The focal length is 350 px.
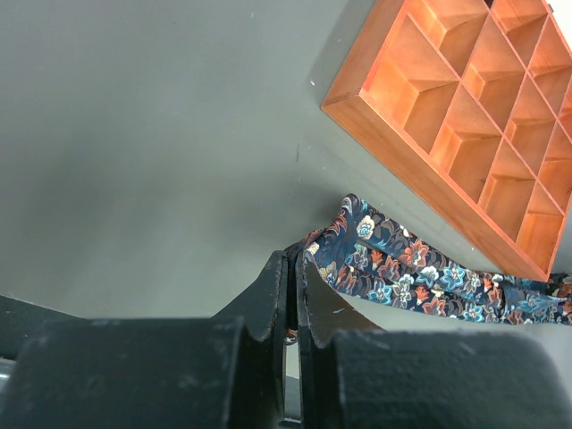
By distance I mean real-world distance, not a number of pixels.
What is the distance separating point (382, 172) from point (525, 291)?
0.284 meters

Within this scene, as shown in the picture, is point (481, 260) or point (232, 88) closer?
point (232, 88)

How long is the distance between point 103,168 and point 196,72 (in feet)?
0.294

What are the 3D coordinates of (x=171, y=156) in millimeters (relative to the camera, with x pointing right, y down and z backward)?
(-80, -39, -234)

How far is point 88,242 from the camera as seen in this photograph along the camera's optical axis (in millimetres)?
212

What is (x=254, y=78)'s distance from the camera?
0.859 feet

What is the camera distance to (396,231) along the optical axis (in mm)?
318

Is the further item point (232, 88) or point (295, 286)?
point (232, 88)

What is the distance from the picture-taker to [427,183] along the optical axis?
0.323 m

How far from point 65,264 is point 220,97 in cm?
14.8

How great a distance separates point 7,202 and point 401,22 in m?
0.293

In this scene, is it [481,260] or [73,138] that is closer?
[73,138]

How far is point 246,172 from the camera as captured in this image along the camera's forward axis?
0.262 m

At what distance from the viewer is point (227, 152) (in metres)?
0.254

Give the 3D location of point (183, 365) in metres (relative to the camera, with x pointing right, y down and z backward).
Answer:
(-0.010, 0.014, -0.032)

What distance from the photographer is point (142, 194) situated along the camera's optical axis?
0.226 m

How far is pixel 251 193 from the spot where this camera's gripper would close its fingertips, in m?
0.124

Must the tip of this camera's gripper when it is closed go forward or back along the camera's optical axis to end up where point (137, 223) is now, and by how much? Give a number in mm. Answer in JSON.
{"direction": "forward", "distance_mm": 76}

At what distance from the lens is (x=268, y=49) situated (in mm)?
266

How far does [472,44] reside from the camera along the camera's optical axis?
324 mm

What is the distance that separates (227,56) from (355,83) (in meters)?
0.096

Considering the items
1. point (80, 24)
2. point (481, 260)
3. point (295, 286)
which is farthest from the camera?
point (481, 260)

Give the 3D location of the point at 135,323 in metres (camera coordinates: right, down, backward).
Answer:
(-0.015, 0.011, -0.034)

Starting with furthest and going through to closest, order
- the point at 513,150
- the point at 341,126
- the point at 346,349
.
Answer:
the point at 513,150 > the point at 341,126 > the point at 346,349

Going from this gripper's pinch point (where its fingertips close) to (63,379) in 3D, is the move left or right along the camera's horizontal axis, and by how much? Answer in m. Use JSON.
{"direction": "left", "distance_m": 0.021}

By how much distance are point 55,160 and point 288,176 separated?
0.156 meters

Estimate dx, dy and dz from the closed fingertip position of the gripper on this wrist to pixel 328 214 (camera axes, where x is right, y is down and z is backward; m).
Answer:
(0.032, -0.020, -0.152)
